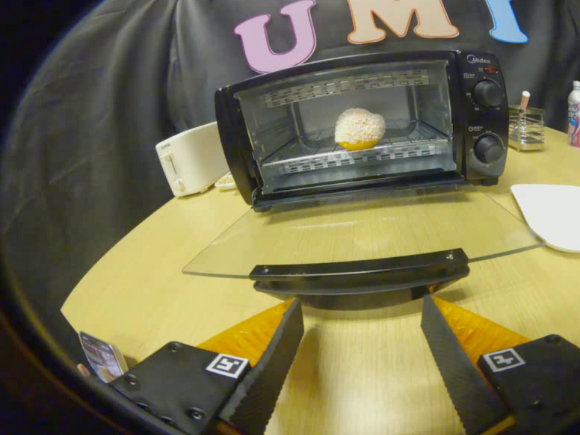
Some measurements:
Pixel (288, 91) is it farther from camera than pixel (289, 260)?

Yes.

Is it more than 5 centimetres from the camera to pixel (258, 359)?

Yes.

Is pixel (220, 158) more in the foreground than pixel (565, 211)?

No.

Estimate the camera's range to pixel (413, 347). I need it in cm. Roughly is fine.

11

Distance of pixel (464, 219) from the lens? I need it in cm. Roughly is fine.

20

